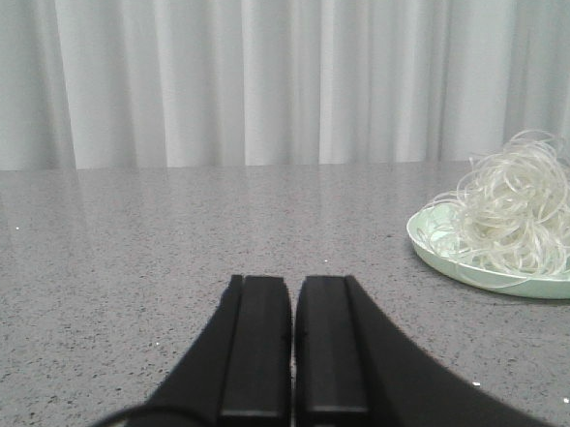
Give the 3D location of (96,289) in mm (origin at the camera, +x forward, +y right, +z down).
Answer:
(388, -151, 60)

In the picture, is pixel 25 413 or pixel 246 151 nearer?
pixel 25 413

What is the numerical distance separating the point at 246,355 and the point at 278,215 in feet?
1.51

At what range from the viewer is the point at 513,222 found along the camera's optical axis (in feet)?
1.20

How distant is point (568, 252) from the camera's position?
1.146 feet

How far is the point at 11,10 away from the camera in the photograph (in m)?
0.73

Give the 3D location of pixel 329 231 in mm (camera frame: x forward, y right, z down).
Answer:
(490, 46, 19)

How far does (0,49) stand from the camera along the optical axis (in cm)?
74.4

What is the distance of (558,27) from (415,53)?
9.06 inches

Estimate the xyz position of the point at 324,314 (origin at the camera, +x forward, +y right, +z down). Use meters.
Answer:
(0.101, 0.008, 0.021)

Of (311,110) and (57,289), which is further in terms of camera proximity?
(311,110)

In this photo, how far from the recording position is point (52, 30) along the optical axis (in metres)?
0.76

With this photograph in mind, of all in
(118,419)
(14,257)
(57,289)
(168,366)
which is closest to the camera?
(118,419)

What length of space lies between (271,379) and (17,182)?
2.562 ft

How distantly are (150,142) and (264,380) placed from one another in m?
0.78

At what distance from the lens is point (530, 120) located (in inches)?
31.12

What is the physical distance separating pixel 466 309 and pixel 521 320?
3.4 centimetres

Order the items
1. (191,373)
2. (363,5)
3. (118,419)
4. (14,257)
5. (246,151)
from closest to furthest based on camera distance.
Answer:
(191,373)
(118,419)
(14,257)
(363,5)
(246,151)

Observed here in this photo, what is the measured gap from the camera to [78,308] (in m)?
0.36

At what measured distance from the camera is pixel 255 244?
46.6cm

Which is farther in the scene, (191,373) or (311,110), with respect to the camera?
(311,110)

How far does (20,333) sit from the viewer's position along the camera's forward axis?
1.080 ft
